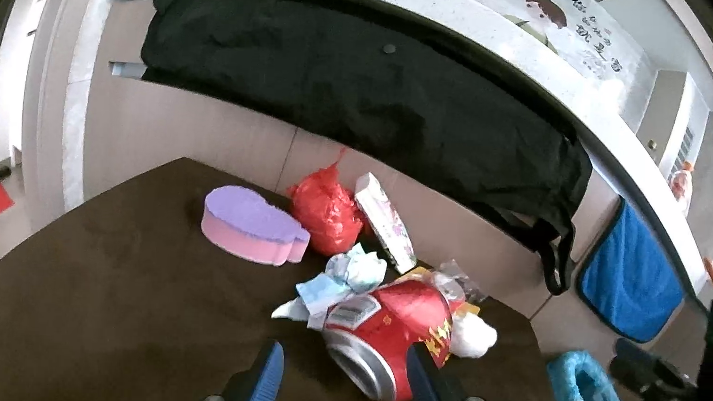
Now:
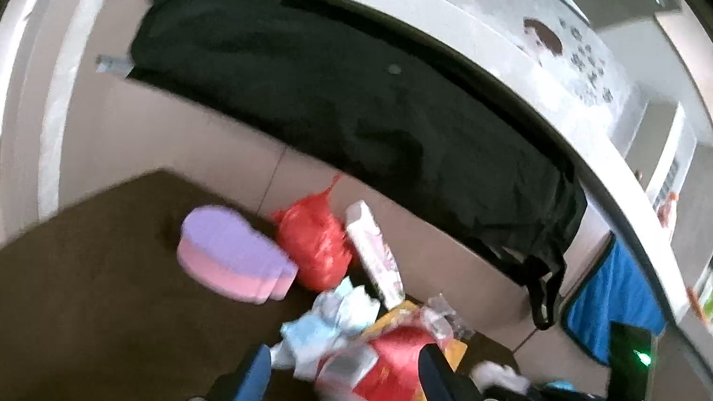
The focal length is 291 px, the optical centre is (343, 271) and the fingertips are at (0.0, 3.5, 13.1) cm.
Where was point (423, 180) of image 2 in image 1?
[425, 149]
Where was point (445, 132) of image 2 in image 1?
[442, 102]
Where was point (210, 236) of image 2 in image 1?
[230, 211]
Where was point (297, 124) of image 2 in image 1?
[306, 107]
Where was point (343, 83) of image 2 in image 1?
[343, 66]
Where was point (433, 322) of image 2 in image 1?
[444, 284]
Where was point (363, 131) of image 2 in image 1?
[365, 108]
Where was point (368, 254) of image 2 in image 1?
[377, 220]
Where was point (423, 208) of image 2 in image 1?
[428, 176]
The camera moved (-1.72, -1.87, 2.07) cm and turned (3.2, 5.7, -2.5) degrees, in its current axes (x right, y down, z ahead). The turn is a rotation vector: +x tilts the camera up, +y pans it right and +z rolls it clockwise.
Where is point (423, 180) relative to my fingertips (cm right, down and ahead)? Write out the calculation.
Same point in image 1: (425, 149)
Lens distortion: too large to triangulate
Depth by eye ≈ 29.4 cm
Right of the camera ≈ 8.5 cm
Down from the camera ≈ -9.8 cm
Offset = (right, down, depth) - fingertips = (8.5, -9.8, 29.4) - (0.0, 3.5, 13.1) = (8.5, -13.3, 16.3) cm
If I closed now, would that point be between the fingertips? no
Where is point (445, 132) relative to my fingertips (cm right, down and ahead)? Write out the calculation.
Same point in image 1: (442, 102)
Lens distortion: too large to triangulate
Depth by eye ≈ 26.8 cm
Right of the camera ≈ 10.8 cm
Down from the camera ≈ -14.7 cm
Offset = (right, down, depth) - fingertips = (10.8, -14.7, 26.8) - (0.0, 3.5, 13.1) = (10.8, -18.2, 13.7) cm
If I closed now, would that point be between the fingertips? no
